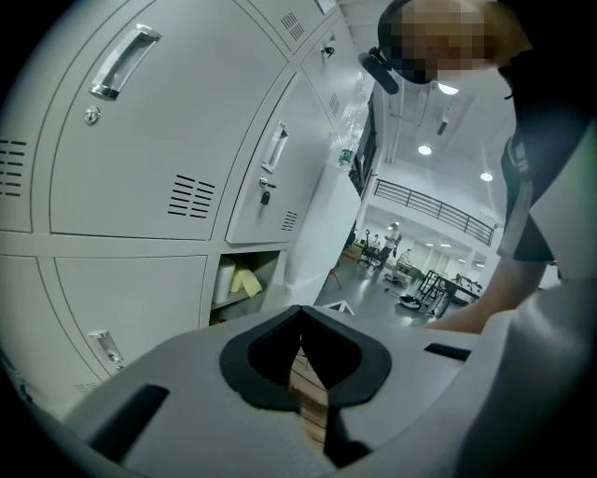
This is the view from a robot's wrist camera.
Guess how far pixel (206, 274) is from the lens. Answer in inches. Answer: 10.3 in, roughly.
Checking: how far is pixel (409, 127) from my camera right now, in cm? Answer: The depth is 311.9 cm.
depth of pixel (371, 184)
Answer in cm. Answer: It's about 488.6 cm away.
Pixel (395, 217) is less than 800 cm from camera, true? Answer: Yep.
